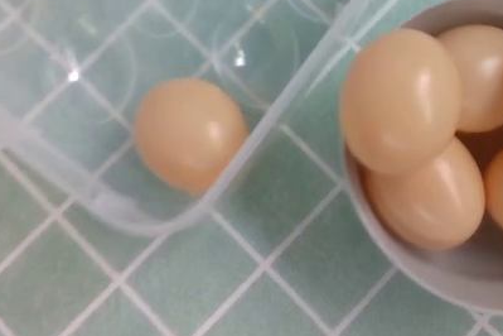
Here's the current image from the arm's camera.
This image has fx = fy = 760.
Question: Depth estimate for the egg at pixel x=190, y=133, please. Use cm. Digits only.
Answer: 28.2

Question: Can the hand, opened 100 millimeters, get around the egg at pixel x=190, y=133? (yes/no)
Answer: yes

